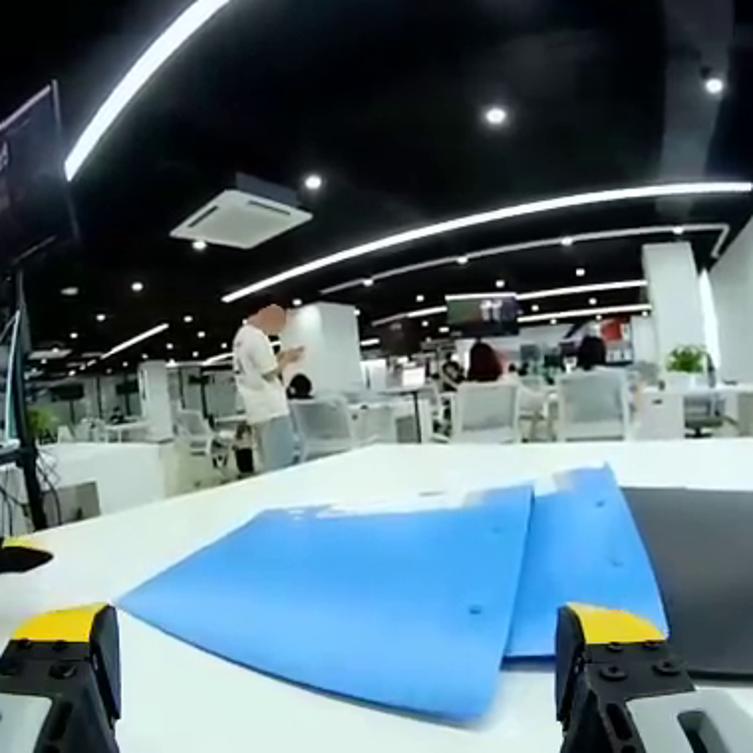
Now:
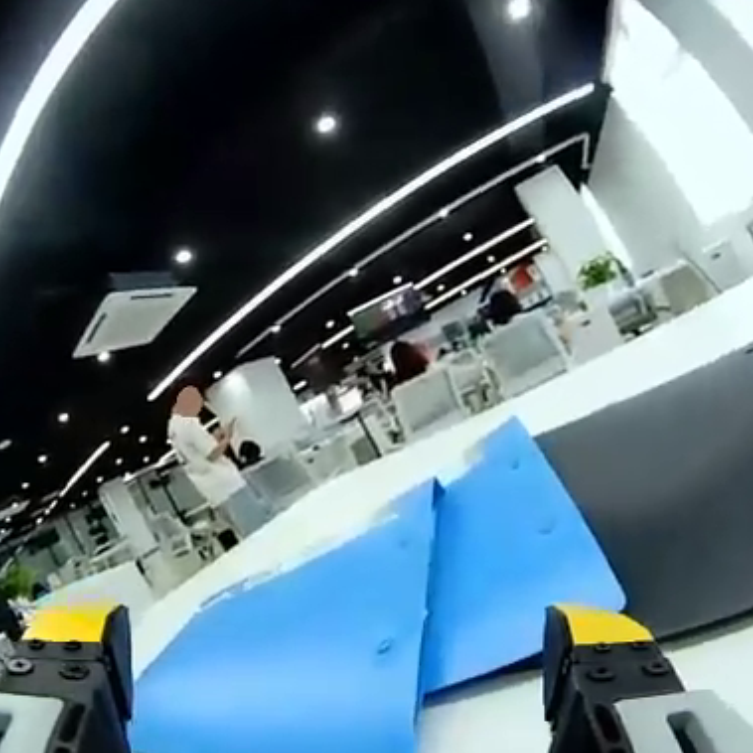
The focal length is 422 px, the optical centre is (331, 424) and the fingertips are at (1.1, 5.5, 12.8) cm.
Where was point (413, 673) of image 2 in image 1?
[502, 639]
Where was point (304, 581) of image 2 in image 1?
[389, 528]
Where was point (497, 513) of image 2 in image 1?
[580, 536]
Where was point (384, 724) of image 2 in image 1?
[467, 672]
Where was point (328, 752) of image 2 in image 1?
[403, 680]
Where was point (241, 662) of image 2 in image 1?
[308, 581]
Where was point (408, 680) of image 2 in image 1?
[495, 643]
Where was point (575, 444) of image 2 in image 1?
[649, 506]
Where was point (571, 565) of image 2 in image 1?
[632, 598]
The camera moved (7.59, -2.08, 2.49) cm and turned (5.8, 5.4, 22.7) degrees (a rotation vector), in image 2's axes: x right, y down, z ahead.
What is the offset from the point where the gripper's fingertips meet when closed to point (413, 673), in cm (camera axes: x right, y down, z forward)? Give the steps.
Match in image 1: (502, 639)
Lens distortion: too large to triangulate
Estimated depth ≈ 16.7 cm
Right of the camera ≈ 3.8 cm
Down from the camera ≈ 11.5 cm
Offset = (right, down, depth) − fingertips = (3.8, 11.5, 16.7) − (1.1, 5.5, 12.8) = (2.7, 6.0, 3.9) cm
Between the fingers? no
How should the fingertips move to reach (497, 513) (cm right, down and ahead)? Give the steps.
Match in image 1: (580, 536)
Lens distortion: too large to triangulate
Estimated depth ≈ 25.1 cm
Right of the camera ≈ 10.6 cm
Down from the camera ≈ 5.7 cm
Offset = (right, down, depth) − fingertips = (10.6, 5.7, 25.1) − (1.1, 5.5, 12.8) = (9.5, 0.2, 12.3) cm
Between the fingers? no
